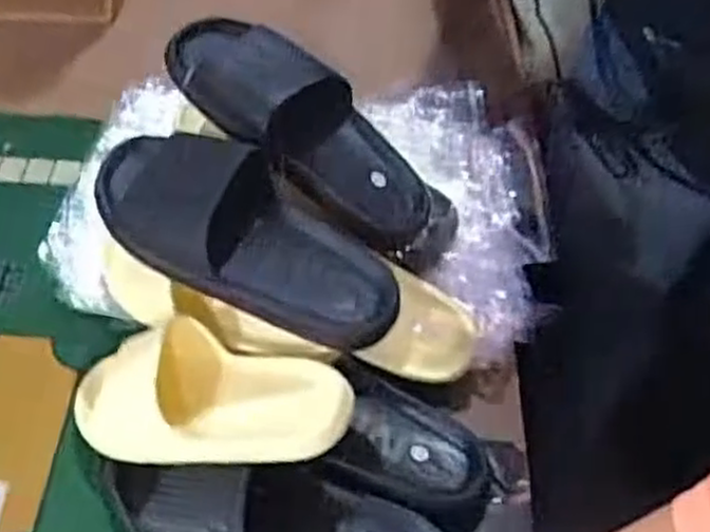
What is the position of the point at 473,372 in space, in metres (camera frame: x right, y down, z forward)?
(0.098, 0.090, 0.726)

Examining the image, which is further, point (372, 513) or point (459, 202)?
point (459, 202)

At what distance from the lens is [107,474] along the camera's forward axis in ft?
2.060

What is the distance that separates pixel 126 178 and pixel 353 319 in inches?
8.49

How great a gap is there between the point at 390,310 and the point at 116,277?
0.903 feet

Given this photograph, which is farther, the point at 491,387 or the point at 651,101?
the point at 651,101

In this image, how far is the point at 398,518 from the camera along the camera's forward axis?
624mm

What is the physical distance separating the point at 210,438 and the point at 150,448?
0.053 m

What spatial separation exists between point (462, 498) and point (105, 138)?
0.519 metres

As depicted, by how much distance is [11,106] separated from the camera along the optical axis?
109.4cm

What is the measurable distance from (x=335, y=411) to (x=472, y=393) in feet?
0.589

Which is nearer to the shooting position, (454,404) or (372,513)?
(372,513)

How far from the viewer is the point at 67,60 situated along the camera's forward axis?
1093 mm

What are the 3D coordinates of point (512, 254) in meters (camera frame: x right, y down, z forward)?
(0.142, -0.011, 0.783)

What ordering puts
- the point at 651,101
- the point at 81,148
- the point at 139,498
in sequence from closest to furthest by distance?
the point at 139,498 < the point at 651,101 < the point at 81,148

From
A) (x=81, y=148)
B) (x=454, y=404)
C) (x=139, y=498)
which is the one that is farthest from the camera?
(x=81, y=148)

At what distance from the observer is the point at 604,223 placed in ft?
2.837

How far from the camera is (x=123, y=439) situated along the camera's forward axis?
62.6 centimetres

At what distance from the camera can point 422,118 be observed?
35.60 inches

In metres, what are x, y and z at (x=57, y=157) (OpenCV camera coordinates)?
(-0.343, -0.125, 0.897)

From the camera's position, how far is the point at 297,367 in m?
0.615

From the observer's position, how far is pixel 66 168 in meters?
0.877

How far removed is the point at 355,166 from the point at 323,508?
0.277 metres
